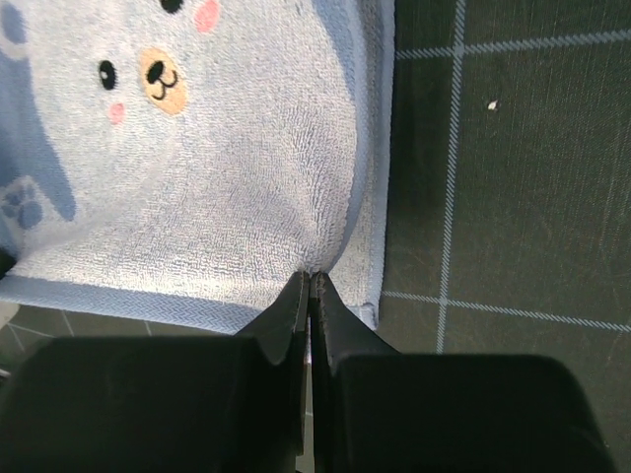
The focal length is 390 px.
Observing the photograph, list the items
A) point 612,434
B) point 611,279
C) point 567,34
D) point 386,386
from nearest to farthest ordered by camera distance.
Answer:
point 386,386 < point 567,34 < point 611,279 < point 612,434

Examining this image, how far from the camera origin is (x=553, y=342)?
0.170 m

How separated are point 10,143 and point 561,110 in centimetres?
27.8

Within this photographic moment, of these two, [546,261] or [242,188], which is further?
[242,188]

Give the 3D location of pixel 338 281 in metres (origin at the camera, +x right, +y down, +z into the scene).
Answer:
(0.011, 0.022, 0.189)

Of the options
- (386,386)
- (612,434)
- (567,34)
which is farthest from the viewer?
(612,434)

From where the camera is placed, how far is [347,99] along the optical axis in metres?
0.151

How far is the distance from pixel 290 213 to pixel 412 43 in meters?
0.081

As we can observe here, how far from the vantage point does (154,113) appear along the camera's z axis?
18.7 cm

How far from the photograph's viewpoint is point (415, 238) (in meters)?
0.175

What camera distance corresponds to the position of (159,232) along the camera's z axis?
193 mm

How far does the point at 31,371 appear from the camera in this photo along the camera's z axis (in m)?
0.033

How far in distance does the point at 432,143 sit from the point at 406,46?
38 millimetres

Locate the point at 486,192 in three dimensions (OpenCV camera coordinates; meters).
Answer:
(0.068, -0.017, 0.155)

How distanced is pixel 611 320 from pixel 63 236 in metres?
0.275

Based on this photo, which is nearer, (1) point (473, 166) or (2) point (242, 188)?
(1) point (473, 166)

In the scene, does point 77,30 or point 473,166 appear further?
point 77,30

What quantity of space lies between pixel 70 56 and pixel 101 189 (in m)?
0.068

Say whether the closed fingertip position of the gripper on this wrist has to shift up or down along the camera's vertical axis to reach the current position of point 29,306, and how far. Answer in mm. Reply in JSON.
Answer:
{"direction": "down", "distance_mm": 48}

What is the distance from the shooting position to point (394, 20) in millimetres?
141

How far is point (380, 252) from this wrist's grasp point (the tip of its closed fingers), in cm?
4.5

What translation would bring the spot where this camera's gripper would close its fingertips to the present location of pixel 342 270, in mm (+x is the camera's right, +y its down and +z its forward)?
(15, -1, 37)

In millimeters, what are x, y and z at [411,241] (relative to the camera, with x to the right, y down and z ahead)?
(43, 3, 177)

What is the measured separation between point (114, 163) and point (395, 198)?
0.488 feet

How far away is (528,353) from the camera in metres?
0.177

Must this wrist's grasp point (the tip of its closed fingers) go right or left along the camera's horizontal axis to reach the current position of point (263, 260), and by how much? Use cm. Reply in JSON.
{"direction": "left", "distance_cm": 2.1}

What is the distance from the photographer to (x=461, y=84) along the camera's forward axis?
0.465ft
